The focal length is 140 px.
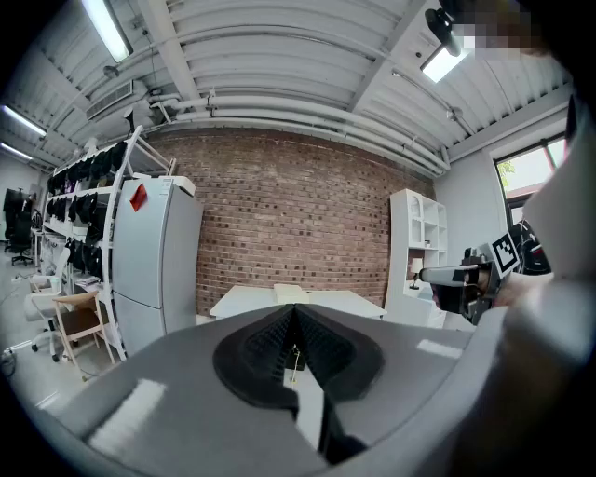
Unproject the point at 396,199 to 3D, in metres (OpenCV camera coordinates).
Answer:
(1.298, -0.451, 1.535)

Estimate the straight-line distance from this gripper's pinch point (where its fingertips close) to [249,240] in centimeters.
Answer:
134.0

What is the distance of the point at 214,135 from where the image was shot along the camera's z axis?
141.7 centimetres

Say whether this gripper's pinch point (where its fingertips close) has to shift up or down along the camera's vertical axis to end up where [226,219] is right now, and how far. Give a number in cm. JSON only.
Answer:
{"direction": "up", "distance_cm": 21.6}

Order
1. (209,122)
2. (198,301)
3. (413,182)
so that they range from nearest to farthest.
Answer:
(198,301) < (209,122) < (413,182)

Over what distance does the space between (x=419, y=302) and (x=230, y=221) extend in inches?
80.79

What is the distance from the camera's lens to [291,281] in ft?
4.61

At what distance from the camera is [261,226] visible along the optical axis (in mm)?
1402

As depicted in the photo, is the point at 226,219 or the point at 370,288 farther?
the point at 370,288

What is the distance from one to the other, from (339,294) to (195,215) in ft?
5.12

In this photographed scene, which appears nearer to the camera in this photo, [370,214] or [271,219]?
[271,219]

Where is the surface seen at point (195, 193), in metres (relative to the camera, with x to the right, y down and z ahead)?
(-1.068, -0.458, 1.326)

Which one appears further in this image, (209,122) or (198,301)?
(209,122)

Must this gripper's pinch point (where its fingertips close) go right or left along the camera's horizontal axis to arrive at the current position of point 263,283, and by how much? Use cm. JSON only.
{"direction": "left", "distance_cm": 31.2}

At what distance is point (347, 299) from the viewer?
3.918ft

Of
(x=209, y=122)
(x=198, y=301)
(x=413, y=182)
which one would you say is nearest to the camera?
(x=198, y=301)

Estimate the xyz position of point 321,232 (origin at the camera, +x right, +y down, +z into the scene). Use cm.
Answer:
(30.2, -3.2, 149.9)

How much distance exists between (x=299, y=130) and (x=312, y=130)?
19.0 cm

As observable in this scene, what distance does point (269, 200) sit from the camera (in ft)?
4.72

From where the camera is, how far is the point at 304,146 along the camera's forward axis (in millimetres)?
1569

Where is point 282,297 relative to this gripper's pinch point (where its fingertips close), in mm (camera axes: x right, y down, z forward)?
(-89, 412, 894)

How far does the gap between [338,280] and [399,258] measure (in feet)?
2.53

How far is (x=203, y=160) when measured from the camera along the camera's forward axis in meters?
1.37

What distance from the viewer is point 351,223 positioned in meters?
1.57

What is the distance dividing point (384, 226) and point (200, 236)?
215.0 cm

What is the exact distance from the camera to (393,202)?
62.16 inches

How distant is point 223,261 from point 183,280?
42.1 centimetres
